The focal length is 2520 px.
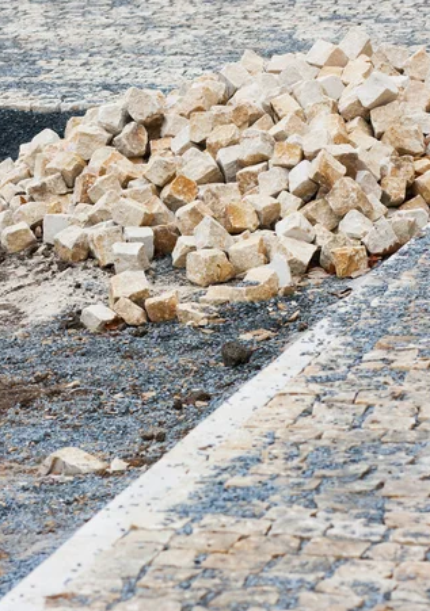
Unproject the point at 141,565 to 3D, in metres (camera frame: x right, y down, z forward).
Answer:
(-0.24, 0.86, 8.29)

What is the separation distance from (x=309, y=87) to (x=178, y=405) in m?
7.27

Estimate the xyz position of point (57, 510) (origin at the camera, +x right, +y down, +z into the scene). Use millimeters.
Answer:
(-654, 851, 10484)

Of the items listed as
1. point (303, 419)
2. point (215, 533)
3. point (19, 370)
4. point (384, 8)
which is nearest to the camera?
point (215, 533)

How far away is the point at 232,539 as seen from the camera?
8.57 meters

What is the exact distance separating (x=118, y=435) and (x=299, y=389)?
1.33 metres

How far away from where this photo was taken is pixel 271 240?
55.6ft

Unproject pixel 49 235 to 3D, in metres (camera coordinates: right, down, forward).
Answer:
(-1.21, -0.52, 18.53)

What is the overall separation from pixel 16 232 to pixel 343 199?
2657 mm

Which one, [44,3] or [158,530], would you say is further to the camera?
[44,3]

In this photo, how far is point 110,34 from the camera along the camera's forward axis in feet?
100.0

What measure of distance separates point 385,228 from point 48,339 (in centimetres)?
272

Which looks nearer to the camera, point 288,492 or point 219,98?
point 288,492

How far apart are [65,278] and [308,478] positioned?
8096mm

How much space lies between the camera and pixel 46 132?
2156 centimetres

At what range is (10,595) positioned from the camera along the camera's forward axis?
26.6ft

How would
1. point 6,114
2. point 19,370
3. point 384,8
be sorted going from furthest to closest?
point 384,8
point 6,114
point 19,370

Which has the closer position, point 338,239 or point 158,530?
point 158,530

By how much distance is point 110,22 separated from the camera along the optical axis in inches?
1241

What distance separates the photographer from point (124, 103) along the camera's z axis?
1990cm

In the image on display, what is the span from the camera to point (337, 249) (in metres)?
16.6

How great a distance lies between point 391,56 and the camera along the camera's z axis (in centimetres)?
2145

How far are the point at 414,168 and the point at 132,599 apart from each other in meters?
11.2
